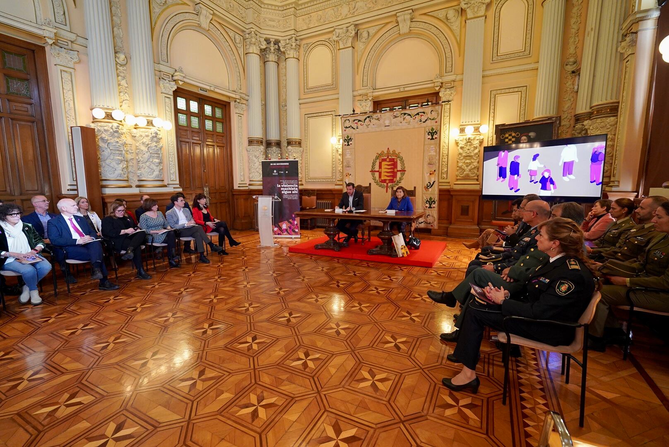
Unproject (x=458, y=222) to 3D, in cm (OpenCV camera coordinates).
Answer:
(300, -2, 724)

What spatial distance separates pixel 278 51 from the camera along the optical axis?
8.81 m

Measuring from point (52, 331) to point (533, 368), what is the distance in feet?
13.3

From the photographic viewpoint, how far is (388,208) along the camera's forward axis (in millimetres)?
5723

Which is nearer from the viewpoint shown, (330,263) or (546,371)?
(546,371)

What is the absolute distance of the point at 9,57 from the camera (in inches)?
179

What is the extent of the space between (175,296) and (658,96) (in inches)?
267

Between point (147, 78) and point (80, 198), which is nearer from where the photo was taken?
point (80, 198)

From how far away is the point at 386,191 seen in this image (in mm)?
7367

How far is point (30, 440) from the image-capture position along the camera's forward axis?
1.58 m

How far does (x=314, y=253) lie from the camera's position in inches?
218

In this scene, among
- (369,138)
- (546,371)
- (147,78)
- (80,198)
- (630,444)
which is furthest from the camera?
(369,138)

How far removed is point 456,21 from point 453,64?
943 millimetres

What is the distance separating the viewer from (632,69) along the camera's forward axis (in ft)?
14.8

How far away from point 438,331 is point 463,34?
717cm

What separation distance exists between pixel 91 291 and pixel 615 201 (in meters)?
6.08

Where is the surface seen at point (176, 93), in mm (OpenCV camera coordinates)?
(-3591, -2968, 6812)

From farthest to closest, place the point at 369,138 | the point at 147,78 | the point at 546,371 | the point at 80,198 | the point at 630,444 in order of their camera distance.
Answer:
the point at 369,138
the point at 147,78
the point at 80,198
the point at 546,371
the point at 630,444

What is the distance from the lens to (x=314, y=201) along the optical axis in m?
8.65

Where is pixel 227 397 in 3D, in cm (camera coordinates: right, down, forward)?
(-67, 109, 187)

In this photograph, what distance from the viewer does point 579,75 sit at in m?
5.84

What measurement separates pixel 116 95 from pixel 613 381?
24.5 ft

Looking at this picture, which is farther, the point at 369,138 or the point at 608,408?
the point at 369,138
